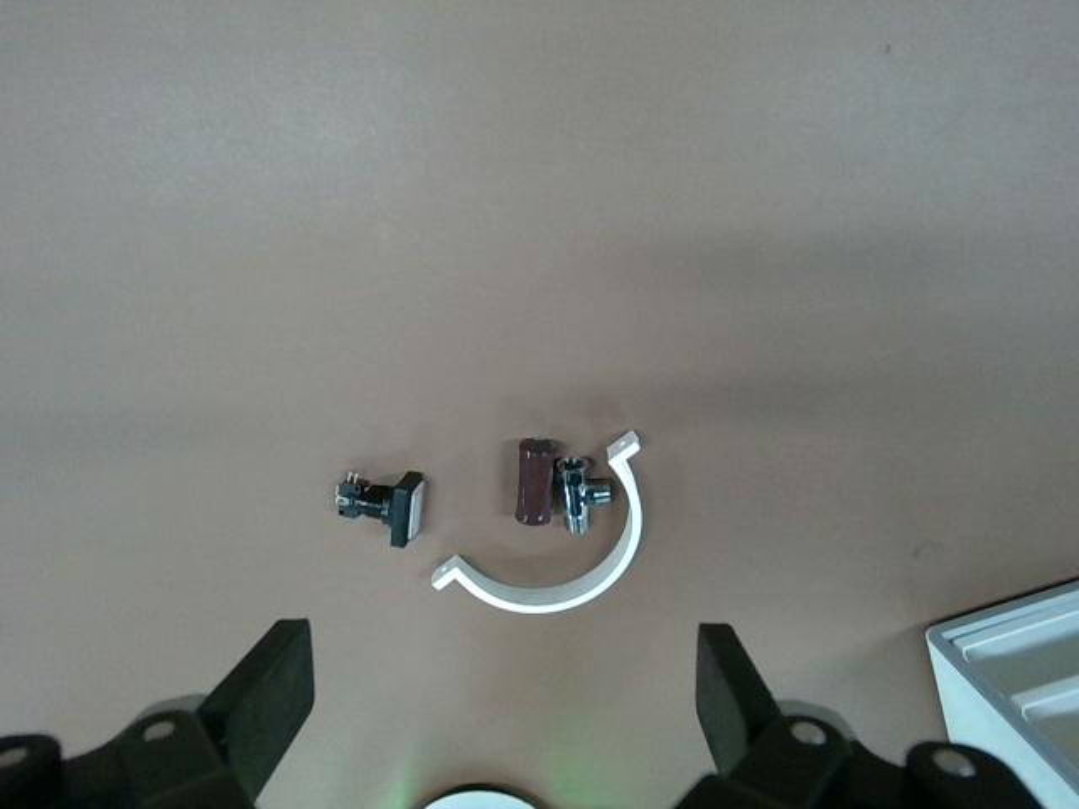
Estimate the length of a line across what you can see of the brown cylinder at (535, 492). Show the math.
Actual size ≈ 6.5 cm
Edge pixels: (534, 525), (538, 439)
Size in the image = √((538 - 534)² + (525 - 439)²) = 86 px
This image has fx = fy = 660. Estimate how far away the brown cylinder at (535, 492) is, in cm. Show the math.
Distance from the camera = focal length × actual size / size in the image = 660 × 6.5 / 86 = 49.9 cm
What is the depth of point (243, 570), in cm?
53.0
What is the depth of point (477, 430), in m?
0.50
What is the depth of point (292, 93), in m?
0.42
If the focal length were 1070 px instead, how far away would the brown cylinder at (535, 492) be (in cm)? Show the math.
Distance from the camera = focal length × actual size / size in the image = 1070 × 6.5 / 86 = 80.9 cm
